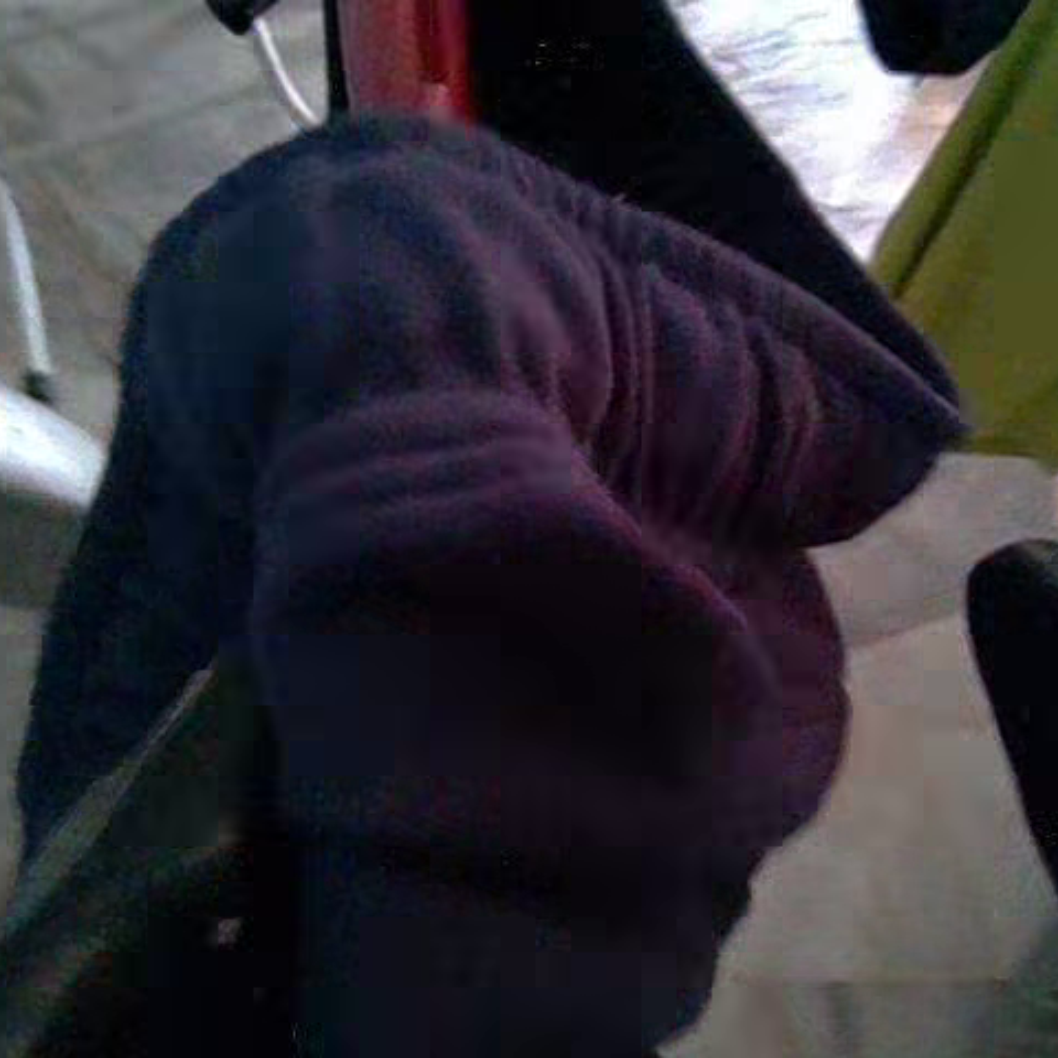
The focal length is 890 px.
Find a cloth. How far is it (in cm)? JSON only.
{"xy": [481, 450], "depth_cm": 6.6}
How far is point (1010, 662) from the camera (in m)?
0.09
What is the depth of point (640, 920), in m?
0.07
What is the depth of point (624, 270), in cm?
8.8
